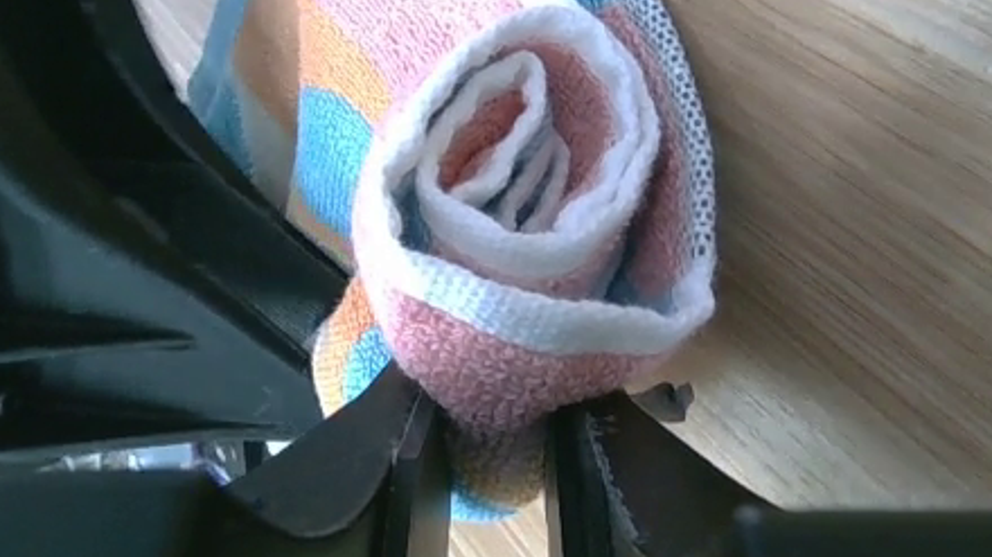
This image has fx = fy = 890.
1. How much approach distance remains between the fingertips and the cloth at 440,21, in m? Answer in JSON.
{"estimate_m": 0.041}
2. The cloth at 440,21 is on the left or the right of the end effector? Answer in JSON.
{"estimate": "left"}
